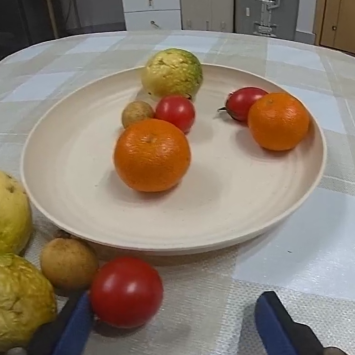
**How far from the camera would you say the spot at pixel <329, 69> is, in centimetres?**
32.6 centimetres.

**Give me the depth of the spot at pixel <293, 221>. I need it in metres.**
0.155 metres.

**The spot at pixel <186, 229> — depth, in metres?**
0.150 metres.

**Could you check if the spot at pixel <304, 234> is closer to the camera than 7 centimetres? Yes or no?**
No.

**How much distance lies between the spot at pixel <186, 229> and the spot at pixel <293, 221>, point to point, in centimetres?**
6.2 centimetres.

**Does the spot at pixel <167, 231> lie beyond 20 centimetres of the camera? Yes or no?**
No.

